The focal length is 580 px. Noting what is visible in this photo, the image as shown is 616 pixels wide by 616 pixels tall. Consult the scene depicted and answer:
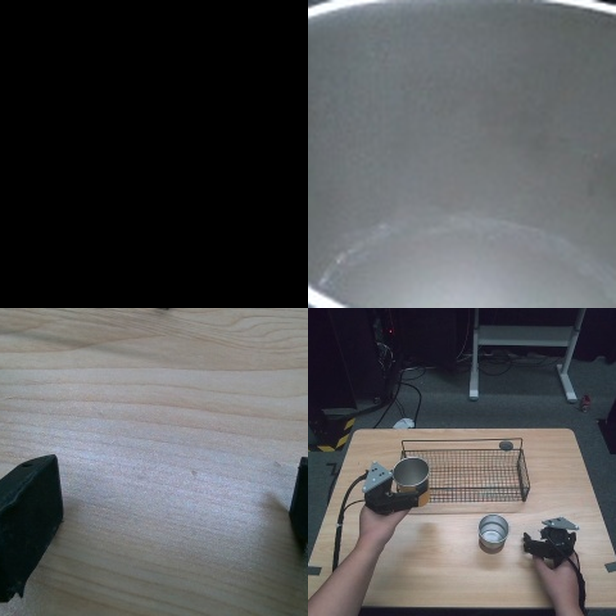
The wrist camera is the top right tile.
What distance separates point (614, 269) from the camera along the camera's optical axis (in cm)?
11.2

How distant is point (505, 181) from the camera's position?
0.391 ft

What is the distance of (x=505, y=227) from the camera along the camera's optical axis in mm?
127

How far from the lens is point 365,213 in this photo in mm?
111

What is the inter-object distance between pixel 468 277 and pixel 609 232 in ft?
0.119

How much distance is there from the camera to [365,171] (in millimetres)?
104

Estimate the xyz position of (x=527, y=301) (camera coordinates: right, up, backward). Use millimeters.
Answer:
(14, -33, -128)

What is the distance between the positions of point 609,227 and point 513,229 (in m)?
0.024

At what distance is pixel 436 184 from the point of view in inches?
4.65

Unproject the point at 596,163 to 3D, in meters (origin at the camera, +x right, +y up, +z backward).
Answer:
(0.024, -0.002, -0.106)

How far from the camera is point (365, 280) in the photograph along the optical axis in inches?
4.69

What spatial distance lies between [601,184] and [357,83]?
48 mm

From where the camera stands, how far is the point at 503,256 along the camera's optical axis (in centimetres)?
12.9

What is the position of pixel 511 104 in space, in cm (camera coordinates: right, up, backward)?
(0.9, 0.9, -10.6)

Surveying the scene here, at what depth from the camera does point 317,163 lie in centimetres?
9.3

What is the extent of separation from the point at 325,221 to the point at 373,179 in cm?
1.2

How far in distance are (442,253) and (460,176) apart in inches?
0.82
